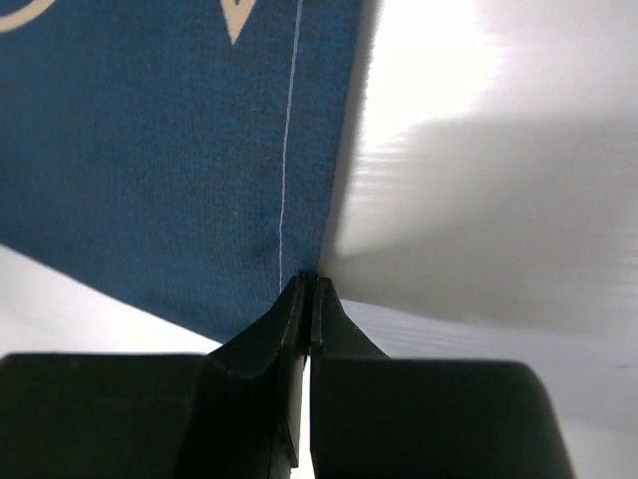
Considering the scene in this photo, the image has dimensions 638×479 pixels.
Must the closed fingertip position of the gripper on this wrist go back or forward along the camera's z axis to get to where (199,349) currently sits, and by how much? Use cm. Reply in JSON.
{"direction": "forward", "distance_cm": 4.3}

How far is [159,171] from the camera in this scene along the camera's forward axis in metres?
0.15

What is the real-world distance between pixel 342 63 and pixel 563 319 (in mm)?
100

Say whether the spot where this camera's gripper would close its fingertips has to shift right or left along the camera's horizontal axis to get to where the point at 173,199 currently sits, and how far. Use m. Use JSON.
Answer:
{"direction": "left", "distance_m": 0.056}

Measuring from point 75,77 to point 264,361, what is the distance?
14.4cm

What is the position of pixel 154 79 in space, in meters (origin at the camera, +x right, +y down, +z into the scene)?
(-0.061, -0.055, 0.137)

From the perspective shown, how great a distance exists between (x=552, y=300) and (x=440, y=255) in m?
0.04

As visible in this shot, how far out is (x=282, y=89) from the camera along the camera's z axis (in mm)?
120

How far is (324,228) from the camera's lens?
0.13m

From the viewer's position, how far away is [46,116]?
0.540 ft

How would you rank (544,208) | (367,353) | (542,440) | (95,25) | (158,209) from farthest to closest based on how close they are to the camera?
(158,209) > (95,25) > (544,208) > (367,353) > (542,440)

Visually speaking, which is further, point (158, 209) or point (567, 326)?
point (158, 209)

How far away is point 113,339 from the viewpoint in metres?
0.22

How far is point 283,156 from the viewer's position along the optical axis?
0.13 meters

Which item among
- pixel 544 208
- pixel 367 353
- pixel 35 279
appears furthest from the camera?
pixel 35 279

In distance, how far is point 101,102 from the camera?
5.91 inches

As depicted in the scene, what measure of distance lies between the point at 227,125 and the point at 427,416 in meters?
0.12

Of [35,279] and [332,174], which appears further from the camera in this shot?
[35,279]

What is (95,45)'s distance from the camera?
0.459 ft

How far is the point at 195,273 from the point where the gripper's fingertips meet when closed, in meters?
0.06

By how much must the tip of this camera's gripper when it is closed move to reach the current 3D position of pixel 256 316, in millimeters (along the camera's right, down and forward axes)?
(-24, 15, 16)

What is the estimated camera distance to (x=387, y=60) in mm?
105

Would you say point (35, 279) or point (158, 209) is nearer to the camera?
point (158, 209)

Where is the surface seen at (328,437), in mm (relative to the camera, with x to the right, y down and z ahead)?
(0, 15, 29)

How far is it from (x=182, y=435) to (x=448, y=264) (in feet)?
0.34

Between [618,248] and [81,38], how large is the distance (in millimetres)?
187

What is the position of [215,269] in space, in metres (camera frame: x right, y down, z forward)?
(-0.047, 0.014, 0.163)
